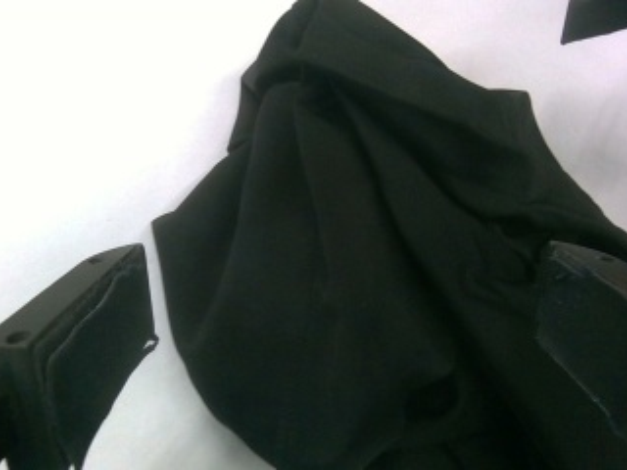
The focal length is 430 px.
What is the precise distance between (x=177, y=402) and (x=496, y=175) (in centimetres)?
16.2

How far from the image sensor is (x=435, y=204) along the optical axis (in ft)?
0.624

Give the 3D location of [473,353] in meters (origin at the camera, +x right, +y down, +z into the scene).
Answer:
(0.059, 0.044, 0.158)

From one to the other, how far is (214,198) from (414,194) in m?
0.089

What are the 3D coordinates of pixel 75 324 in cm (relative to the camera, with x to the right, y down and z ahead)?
(-3.8, 1.4, 6.6)

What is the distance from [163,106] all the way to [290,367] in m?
0.157

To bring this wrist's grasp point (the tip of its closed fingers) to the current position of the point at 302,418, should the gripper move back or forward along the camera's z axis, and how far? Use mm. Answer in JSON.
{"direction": "forward", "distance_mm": 23}

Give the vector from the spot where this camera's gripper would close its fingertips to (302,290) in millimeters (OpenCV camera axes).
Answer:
(-10, 14, 54)

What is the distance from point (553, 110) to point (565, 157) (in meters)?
0.043

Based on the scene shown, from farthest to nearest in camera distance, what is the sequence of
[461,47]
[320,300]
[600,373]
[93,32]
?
1. [461,47]
2. [93,32]
3. [320,300]
4. [600,373]

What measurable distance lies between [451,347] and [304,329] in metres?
0.056

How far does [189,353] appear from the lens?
0.150 m

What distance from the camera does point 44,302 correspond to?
68mm

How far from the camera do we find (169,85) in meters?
0.236

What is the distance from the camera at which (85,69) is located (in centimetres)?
23.3

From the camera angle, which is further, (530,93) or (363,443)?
(530,93)

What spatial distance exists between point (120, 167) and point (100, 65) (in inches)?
3.11

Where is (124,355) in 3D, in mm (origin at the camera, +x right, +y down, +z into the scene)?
(-36, 23, 79)

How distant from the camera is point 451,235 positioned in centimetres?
18.3

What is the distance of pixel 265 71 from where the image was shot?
22.3 centimetres

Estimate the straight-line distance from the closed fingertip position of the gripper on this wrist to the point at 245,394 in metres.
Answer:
0.059

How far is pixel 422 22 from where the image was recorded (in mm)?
312

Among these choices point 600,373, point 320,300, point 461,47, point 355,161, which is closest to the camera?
point 600,373

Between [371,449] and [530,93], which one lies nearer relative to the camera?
[371,449]

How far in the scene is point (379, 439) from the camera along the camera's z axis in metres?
0.138

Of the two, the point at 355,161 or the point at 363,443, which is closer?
the point at 363,443

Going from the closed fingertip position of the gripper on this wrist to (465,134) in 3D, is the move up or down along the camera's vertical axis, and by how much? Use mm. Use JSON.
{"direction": "up", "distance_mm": 53}
